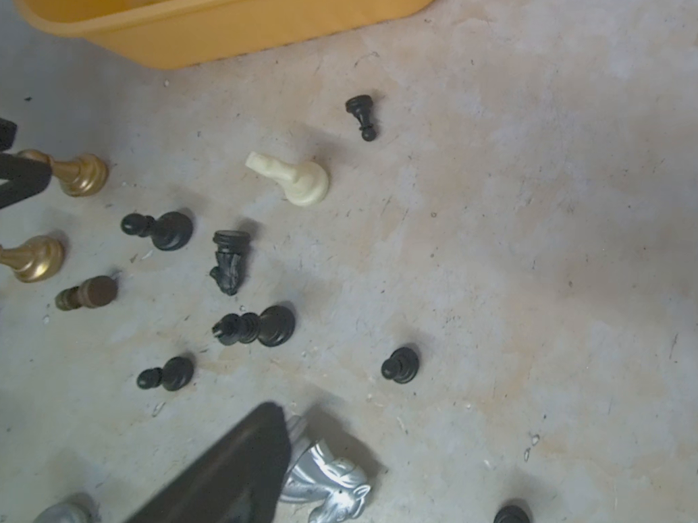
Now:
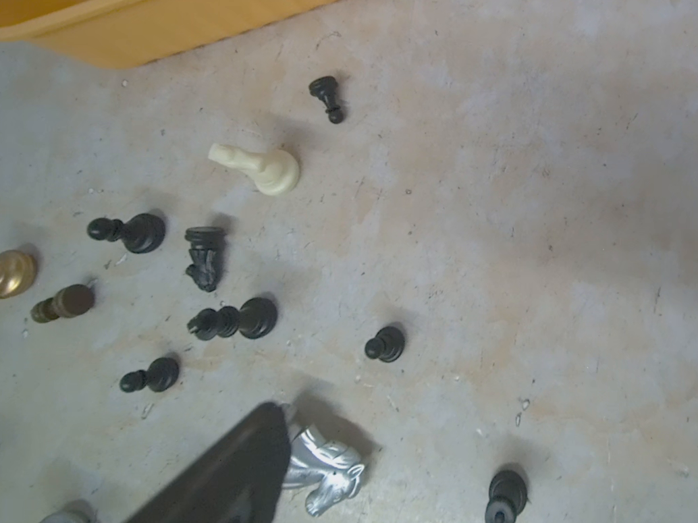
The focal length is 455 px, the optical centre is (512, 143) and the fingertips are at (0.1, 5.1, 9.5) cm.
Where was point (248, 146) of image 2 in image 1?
[283, 156]
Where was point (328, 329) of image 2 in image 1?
[344, 344]
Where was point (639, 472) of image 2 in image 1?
[645, 521]
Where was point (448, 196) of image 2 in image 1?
[472, 222]
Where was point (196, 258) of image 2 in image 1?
[222, 261]
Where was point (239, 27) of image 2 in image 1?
[283, 39]
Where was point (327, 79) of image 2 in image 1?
[363, 97]
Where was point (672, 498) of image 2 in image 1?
out of view
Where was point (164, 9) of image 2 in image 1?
[216, 18]
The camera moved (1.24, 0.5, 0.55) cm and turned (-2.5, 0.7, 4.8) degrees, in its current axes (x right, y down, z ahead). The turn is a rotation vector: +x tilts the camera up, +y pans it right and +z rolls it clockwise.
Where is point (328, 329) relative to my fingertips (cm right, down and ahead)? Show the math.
Match in image 1: (344, 344)
Lens distortion: small
Without the rotation = (344, 344) rotated by (2.5, -0.7, -4.8) degrees = (357, 335)
Disparity in x = 357 − 328 = 29 px
Pixels from centre = 357 − 512 = -155 px
Depth = (focal length × move right − pixels from centre × move ahead) ÷ disparity = (455 × 1.24 − (-155) × 0.55) ÷ 29 = (564.2 − (-85.25)) ÷ 29 = 649.45 ÷ 29 = 22.4 cm
Right of the camera ≈ -9.1 cm
Down from the camera ≈ 8.6 cm
Offset = (right, down, depth) − fingertips = (-9.1, 8.6, 22.4) − (0.1, 5.1, 9.5) = (-9.2, 3.5, 12.9) cm
Between the fingers? no
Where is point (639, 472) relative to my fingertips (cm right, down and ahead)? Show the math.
Match in image 1: (645, 521)
Lens distortion: small
Without the rotation = (645, 521) rotated by (2.5, -0.7, -4.8) degrees = (664, 476)
Disparity in x = 664 − 639 = 25 px
Pixels from centre = 664 − 512 = 152 px
Depth = (focal length × move right − pixels from centre × move ahead) ÷ disparity = (455 × 1.24 − 152 × 0.55) ÷ 25 = (564.2 − 83.6) ÷ 25 = 480.6 ÷ 25 = 19.2 cm
Right of the camera ≈ 5.4 cm
Down from the camera ≈ 13.0 cm
Offset = (right, down, depth) − fingertips = (5.4, 13.0, 19.2) − (0.1, 5.1, 9.5) = (5.3, 7.9, 9.7) cm
Between the fingers? no
